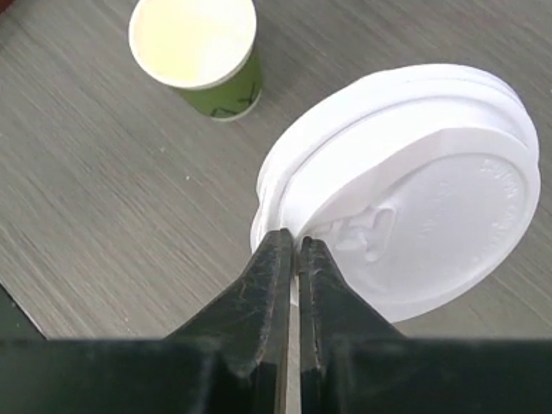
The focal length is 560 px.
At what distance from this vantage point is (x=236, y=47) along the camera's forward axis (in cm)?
37.3

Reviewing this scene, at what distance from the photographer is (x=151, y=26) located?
0.385 m

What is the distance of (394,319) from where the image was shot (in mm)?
175

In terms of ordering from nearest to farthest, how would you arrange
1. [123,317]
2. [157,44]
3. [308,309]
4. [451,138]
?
[308,309] < [451,138] < [157,44] < [123,317]

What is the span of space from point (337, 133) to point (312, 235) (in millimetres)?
27

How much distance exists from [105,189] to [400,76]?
15.30 inches

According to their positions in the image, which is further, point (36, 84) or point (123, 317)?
point (36, 84)

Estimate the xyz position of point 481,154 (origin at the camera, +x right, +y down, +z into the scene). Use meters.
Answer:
(0.052, -0.013, 0.137)

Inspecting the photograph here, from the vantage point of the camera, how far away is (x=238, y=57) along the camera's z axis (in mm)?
371

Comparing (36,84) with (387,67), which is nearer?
(387,67)

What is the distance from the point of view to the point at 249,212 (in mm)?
460

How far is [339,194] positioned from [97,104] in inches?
16.36

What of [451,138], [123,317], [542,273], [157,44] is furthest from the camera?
[123,317]

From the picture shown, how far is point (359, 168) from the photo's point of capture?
0.131 metres

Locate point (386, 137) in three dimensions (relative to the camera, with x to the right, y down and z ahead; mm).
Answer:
(26, -17, 130)

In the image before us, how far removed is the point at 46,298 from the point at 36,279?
1.8 cm

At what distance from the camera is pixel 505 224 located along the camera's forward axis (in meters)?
0.158

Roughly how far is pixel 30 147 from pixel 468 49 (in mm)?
392

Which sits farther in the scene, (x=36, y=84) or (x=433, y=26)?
(x=36, y=84)

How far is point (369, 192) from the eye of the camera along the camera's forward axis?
13.6cm

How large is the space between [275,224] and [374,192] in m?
0.028

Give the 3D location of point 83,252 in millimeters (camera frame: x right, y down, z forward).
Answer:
(-160, 38, 474)

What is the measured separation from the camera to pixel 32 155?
499mm
